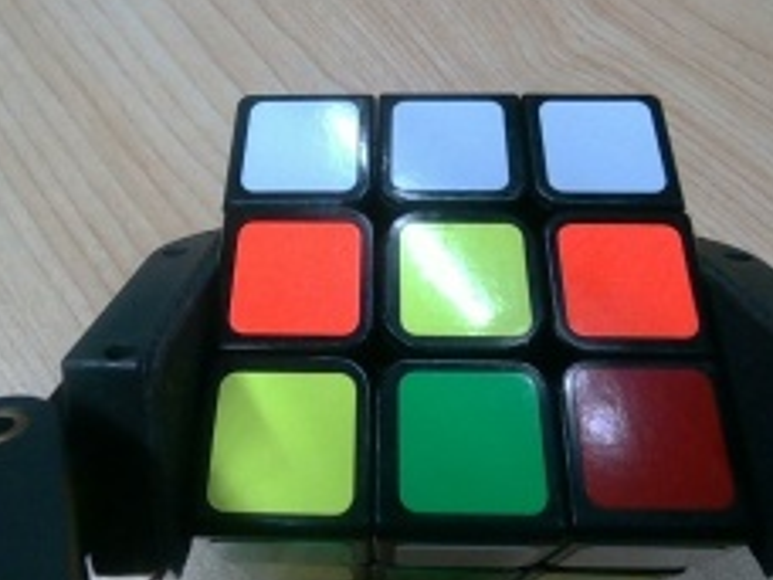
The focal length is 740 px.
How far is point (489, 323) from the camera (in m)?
0.08
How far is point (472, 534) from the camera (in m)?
0.07
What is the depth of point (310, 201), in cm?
9.2
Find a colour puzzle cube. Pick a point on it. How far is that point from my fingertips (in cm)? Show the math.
Where the fingertips would meet: at (429, 310), depth ≈ 11.2 cm
Colour puzzle cube: at (466, 432), depth ≈ 7.7 cm
Ahead = object depth - fingertip depth = 7.7 - 11.2 = -3.5 cm
Right of the fingertips ≈ 0.1 cm
Down from the fingertips ≈ 1.0 cm
Straight-line distance = √(ahead² + right² + down²) = √((-3.5)² + 0.1² + 1.0²) = 3.6 cm
